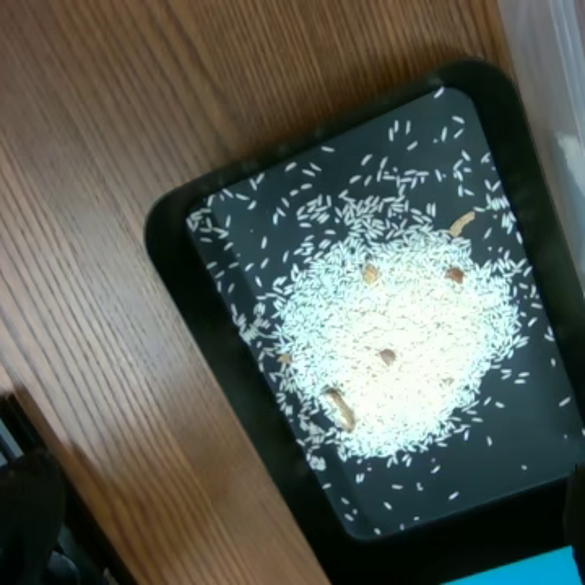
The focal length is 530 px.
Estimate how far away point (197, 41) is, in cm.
26.8
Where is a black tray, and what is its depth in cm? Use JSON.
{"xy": [519, 468], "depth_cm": 33.3}
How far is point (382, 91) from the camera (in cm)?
27.1
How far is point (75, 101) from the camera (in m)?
0.281
